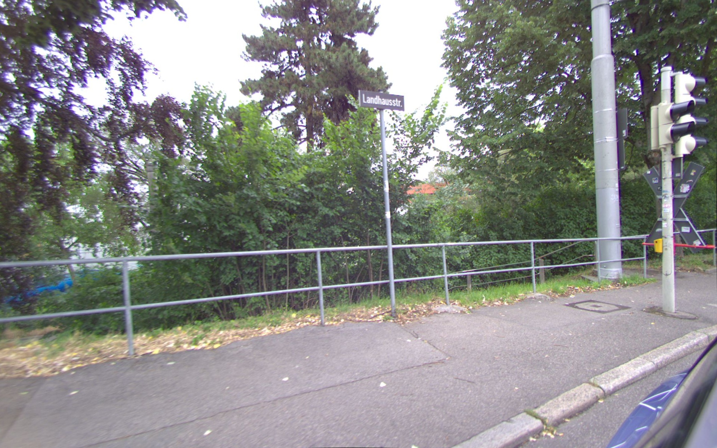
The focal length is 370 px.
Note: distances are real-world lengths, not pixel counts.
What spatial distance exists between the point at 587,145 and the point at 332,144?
27.0 ft

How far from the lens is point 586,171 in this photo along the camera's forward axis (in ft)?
43.4

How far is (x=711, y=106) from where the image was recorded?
9.41 metres

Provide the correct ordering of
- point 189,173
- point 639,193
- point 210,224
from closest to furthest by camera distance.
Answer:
1. point 210,224
2. point 189,173
3. point 639,193

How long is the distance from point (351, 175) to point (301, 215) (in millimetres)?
1182

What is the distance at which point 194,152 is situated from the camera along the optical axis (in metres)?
6.61

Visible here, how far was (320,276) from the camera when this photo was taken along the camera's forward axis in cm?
778

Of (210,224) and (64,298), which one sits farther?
(64,298)

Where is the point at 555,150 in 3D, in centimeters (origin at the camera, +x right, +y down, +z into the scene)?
(608, -202, 1116)

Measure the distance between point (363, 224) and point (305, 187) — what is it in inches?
53.2

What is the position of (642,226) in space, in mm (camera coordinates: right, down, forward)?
(8654, 200, 11120)

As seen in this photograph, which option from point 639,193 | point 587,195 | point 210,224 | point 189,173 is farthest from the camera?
point 587,195

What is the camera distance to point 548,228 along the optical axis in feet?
38.9

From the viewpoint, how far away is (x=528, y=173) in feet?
38.3

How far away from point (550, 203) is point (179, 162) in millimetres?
10969

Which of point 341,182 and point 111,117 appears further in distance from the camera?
point 111,117

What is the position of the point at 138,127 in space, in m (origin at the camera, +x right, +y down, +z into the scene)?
(-5.31, -2.19, 9.17)

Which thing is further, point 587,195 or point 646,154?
point 587,195

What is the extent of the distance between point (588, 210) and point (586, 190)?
576mm

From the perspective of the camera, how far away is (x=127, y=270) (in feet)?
11.6

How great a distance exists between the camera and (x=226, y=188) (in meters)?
6.06

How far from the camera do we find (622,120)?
7770 mm

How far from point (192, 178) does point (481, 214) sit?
9896mm
